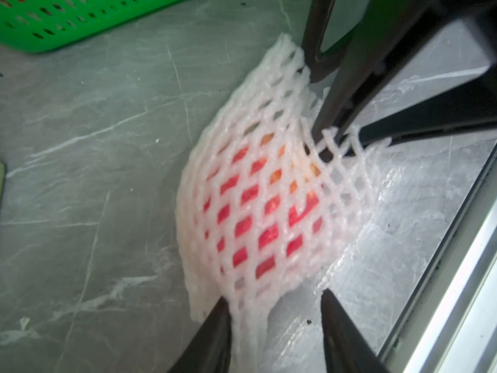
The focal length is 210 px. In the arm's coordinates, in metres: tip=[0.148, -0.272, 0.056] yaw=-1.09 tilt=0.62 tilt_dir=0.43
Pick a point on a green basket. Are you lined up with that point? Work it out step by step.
Green basket: at (31, 25)
Going straight down, the gripper lands at: (276, 273)
Gap right in the image ≈ -0.154 m
Gap up in the image ≈ 0.148 m
Image right, in the arm's axes = (cos(yaw), sin(yaw)) = (cos(-1.09), sin(-1.09)) = (0.462, -0.887)
Image up, in the arm's axes = (-sin(yaw), cos(yaw)) = (0.887, 0.462)
Move = gap right × image right + gap up × image up = -0.154 × (0.462, -0.887) + 0.148 × (0.887, 0.462) = (0.060, 0.205) m
Goal = tip + move = (0.148, -0.272) + (0.060, 0.205) = (0.208, -0.067) m
Length of the move = √(0.060² + 0.205²) = 0.214 m
Lined up (within 0.02 m)? 0.214 ≥ 0.02, so no
